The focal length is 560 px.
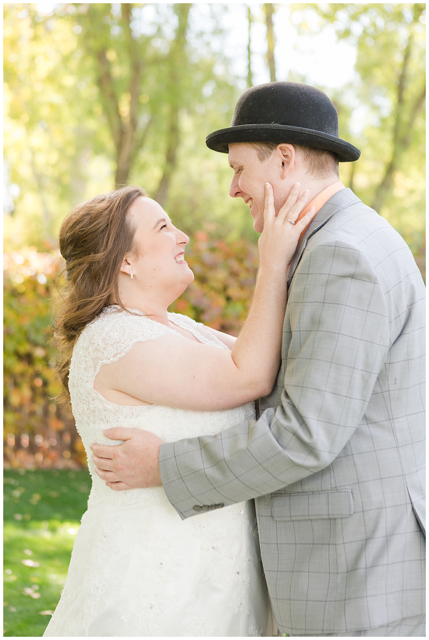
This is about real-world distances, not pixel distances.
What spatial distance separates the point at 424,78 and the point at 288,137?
819cm

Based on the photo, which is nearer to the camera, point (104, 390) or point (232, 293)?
point (104, 390)

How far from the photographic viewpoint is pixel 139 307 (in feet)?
7.96

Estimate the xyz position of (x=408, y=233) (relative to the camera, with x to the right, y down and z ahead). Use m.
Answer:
(3.01, -1.34, 8.70)

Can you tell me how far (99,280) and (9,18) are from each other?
325 inches

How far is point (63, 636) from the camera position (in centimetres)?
217

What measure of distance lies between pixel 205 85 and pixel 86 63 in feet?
6.56

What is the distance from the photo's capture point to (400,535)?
1.80m

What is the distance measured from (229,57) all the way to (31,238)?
896 centimetres

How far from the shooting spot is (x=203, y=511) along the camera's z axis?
204 cm

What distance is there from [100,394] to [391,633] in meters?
1.30

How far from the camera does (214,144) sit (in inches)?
91.3

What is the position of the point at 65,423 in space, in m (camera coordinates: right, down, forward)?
(-1.80, 1.25, 6.79)

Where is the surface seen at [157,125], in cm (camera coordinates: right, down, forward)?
(-97, -331, 957)

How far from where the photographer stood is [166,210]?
32.3 ft

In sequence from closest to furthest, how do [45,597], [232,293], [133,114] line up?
1. [45,597]
2. [232,293]
3. [133,114]

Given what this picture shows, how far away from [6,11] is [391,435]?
930cm

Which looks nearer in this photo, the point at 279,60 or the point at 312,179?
the point at 312,179

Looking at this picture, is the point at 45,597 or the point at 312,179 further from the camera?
the point at 45,597

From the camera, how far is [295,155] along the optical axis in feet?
6.95

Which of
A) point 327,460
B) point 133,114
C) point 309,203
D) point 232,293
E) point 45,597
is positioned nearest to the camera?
point 327,460

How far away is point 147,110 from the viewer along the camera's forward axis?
31.1 ft

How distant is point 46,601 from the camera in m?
3.97
